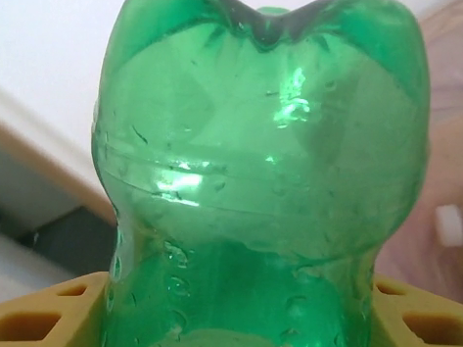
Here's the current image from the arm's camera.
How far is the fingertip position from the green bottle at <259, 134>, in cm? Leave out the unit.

4.7

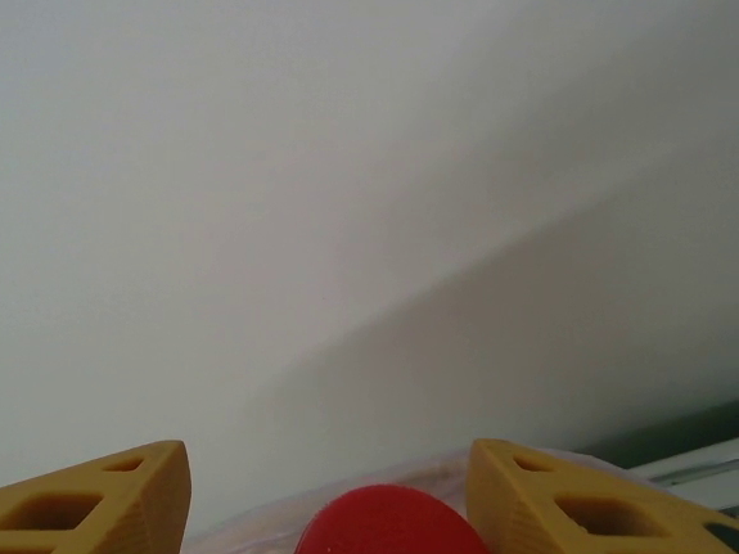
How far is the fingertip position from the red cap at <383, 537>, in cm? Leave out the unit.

2.0

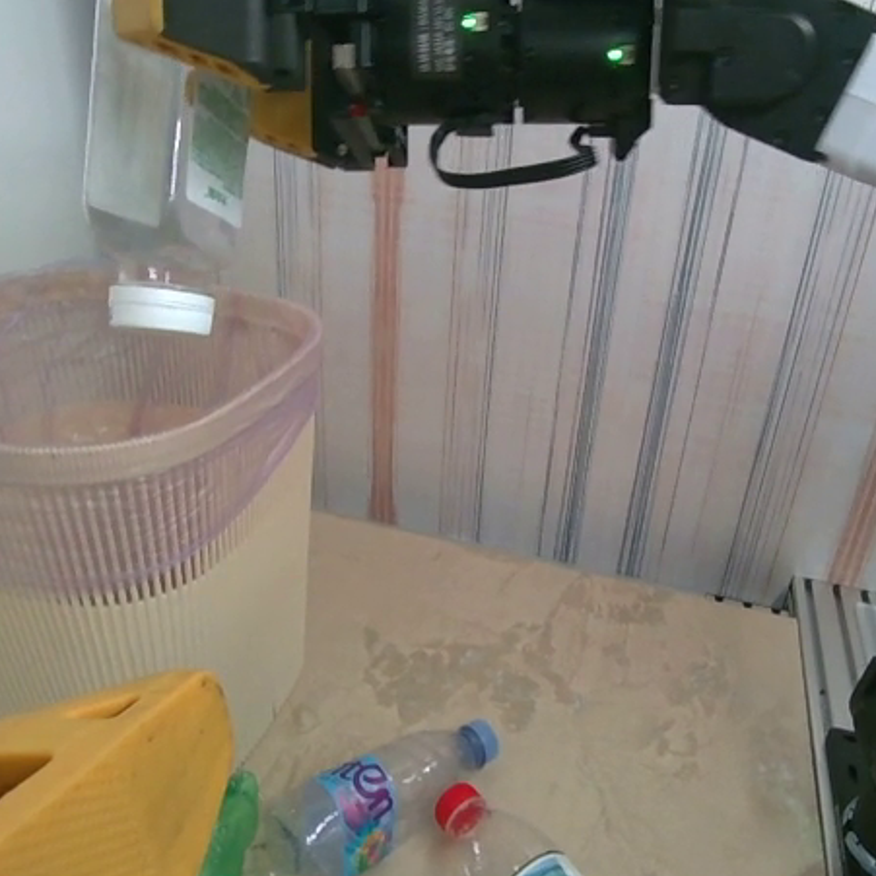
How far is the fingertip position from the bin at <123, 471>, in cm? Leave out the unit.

33.2

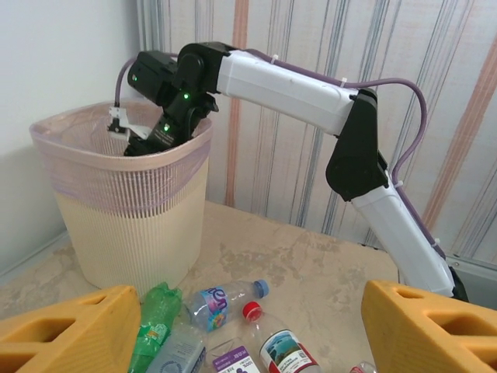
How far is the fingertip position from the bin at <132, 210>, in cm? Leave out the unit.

37.7

